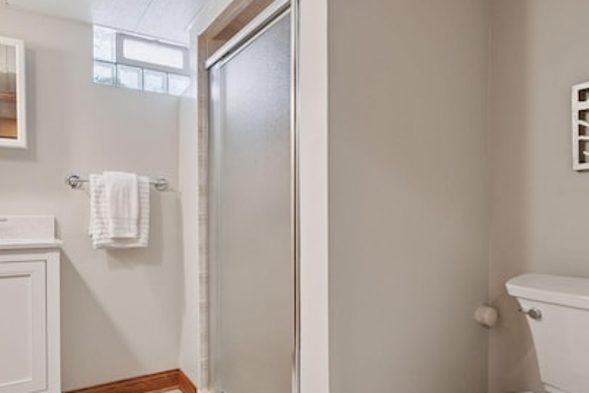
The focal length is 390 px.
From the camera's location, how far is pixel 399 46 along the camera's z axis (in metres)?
1.43

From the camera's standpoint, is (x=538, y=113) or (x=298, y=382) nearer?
(x=298, y=382)

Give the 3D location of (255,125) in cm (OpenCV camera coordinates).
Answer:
(-18, -31, 173)

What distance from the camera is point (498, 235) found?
1.73 m

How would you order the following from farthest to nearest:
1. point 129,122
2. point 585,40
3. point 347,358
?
1. point 129,122
2. point 585,40
3. point 347,358

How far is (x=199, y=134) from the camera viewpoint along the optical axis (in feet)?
6.82

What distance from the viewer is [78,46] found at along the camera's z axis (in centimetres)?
206

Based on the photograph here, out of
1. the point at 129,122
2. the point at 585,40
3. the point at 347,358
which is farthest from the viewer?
the point at 129,122

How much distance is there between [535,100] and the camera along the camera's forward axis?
1.64 metres

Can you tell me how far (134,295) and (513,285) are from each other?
6.09 ft

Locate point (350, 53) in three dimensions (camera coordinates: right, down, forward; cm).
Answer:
(17, -45, 129)

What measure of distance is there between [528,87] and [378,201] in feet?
2.79

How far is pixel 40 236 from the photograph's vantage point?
6.14 feet

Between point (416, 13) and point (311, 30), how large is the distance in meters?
0.47

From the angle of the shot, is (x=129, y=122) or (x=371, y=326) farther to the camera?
(x=129, y=122)

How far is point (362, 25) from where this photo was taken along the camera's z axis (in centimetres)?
132

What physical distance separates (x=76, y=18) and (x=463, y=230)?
2.17 metres

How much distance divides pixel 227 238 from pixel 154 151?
746 mm

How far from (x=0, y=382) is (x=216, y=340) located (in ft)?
3.08

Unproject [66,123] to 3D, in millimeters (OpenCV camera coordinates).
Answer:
(-1212, -382, 2012)

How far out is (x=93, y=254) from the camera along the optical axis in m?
2.05

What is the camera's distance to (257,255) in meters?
1.70

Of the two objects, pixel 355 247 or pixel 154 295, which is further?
pixel 154 295
